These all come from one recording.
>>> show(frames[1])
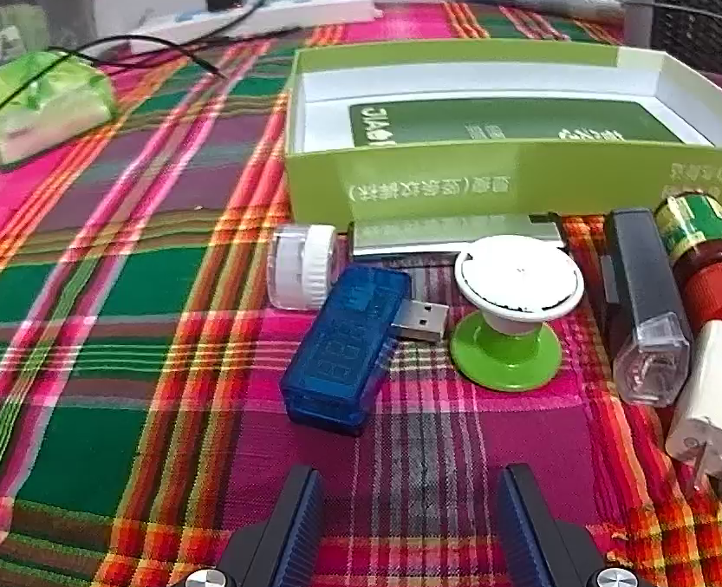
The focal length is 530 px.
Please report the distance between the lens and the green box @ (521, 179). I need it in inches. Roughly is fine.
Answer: around 7 inches
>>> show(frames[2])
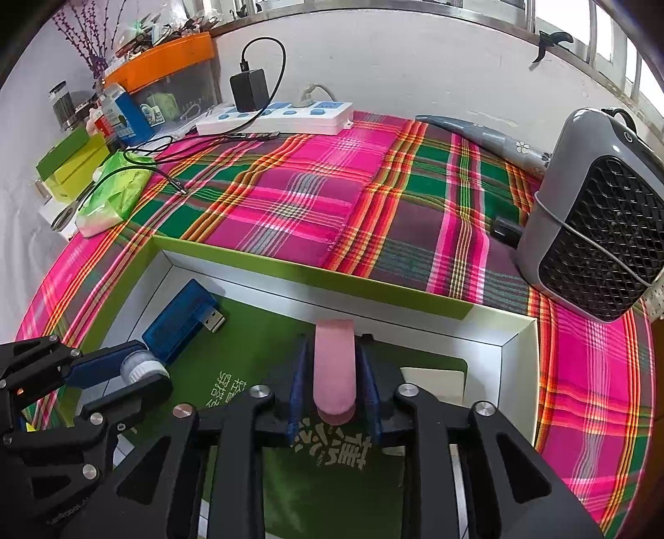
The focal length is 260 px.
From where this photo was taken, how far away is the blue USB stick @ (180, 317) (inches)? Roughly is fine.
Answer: around 5 inches
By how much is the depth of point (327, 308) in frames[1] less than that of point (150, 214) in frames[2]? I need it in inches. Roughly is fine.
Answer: 3 inches
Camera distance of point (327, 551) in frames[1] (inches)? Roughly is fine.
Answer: around 4 inches
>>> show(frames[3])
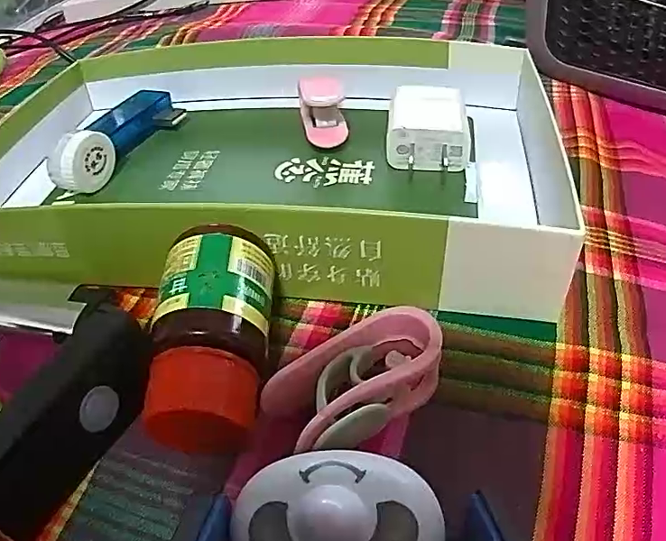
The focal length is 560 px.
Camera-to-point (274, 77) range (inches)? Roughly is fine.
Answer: around 11 inches
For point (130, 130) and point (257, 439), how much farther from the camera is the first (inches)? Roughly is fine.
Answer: around 4 inches
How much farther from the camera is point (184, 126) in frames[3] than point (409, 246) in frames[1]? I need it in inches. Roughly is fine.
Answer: 3 inches
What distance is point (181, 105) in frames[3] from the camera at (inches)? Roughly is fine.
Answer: around 11 inches
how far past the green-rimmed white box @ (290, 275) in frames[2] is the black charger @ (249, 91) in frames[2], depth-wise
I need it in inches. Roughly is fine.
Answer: around 6 inches
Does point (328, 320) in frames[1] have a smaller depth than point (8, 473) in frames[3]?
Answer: no
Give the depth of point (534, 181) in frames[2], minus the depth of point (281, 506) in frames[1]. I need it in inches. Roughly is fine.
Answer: 5 inches
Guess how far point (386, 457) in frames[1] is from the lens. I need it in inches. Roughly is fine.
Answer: around 5 inches
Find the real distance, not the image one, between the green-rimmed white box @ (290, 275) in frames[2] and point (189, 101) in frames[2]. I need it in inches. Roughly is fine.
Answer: around 23 inches
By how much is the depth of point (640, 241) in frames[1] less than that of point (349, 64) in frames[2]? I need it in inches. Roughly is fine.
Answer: 8 inches
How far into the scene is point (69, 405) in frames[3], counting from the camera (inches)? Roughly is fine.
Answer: around 5 inches
